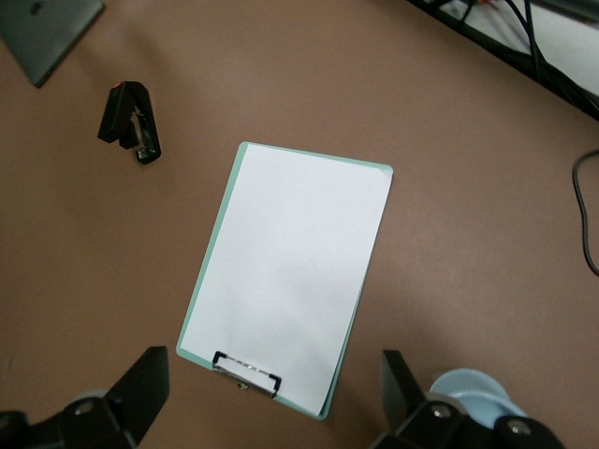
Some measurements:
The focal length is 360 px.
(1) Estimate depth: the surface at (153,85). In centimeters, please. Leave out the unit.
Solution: 60
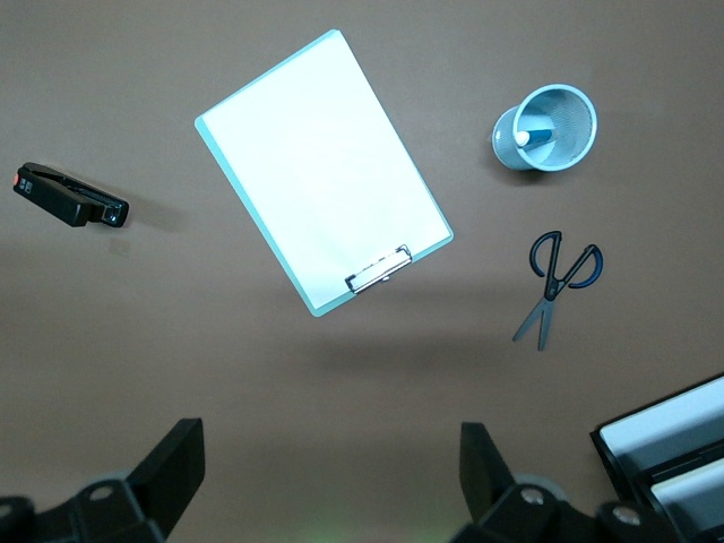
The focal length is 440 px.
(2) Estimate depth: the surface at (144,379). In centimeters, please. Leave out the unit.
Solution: 63
